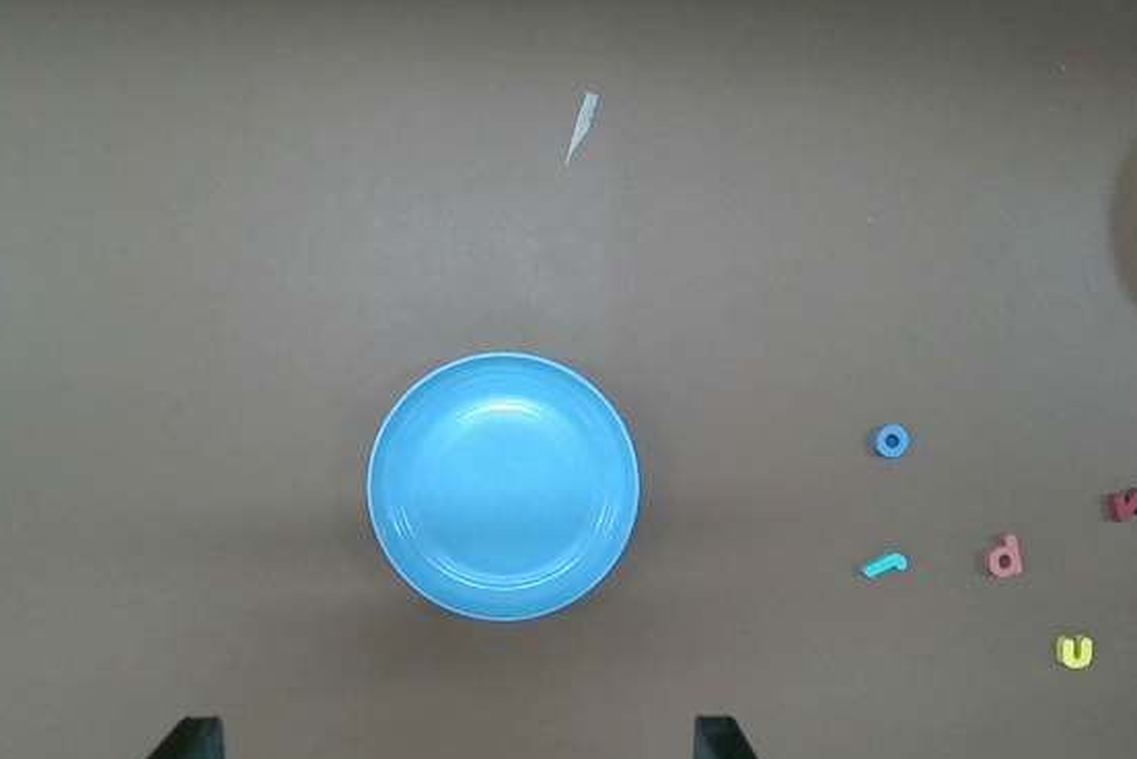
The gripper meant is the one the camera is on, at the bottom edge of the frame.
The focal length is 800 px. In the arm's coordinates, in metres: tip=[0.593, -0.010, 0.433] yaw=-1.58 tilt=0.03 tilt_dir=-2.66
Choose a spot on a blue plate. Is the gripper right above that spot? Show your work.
Blue plate: pixel (502, 465)
Where the gripper would land: (489, 447)
Offset right in the image ≈ 0.009 m
Offset up in the image ≈ -0.014 m
Image right, in the arm's axes = (cos(yaw), sin(yaw)) = (cos(-1.58), sin(-1.58)) = (-0.009, -1.000)
Image up, in the arm's axes = (-sin(yaw), cos(yaw)) = (1.000, -0.009)
Move = offset right * image right + offset up * image up = 0.009 * (-0.009, -1.000) + (-0.014) * (1.000, -0.009) = (-0.014, -0.009) m
Target = tip + move = (0.593, -0.010) + (-0.014, -0.009) = (0.579, -0.019) m
Distance to move = sqrt((-0.014)^2 + (-0.009)^2) = 0.017 m
Lined up (within 0.02 m)? 0.017 < 0.02, so yes
